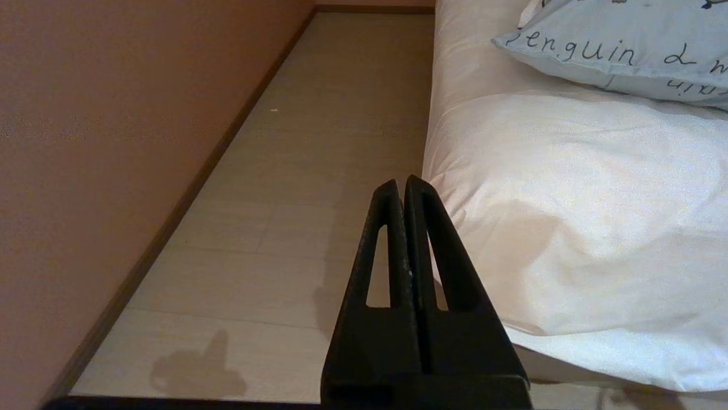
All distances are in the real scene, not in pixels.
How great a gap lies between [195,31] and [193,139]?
0.314m

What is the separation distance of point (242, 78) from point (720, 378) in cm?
149.7

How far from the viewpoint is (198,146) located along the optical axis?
119.3 cm

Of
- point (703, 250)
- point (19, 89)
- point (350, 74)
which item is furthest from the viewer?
point (350, 74)

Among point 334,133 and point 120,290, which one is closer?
point 120,290

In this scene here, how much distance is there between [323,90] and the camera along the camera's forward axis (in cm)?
159.3

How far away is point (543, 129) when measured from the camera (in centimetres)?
42.6

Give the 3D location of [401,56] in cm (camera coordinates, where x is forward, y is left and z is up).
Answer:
(177.9, -17.7, 68.9)

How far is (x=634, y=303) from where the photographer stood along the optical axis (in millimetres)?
438

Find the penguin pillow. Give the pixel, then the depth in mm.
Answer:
(627, 43), 397 mm

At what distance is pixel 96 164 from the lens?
32.32 inches

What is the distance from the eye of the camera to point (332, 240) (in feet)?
3.432

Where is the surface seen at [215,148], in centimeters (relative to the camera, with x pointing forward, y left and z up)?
(129.2, 49.6, 18.9)

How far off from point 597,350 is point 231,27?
1389 mm

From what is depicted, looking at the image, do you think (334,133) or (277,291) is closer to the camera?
(277,291)

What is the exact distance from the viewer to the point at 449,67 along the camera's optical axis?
0.606 m

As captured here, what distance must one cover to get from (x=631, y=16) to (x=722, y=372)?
45.1 centimetres

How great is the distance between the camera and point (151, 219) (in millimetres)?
1008
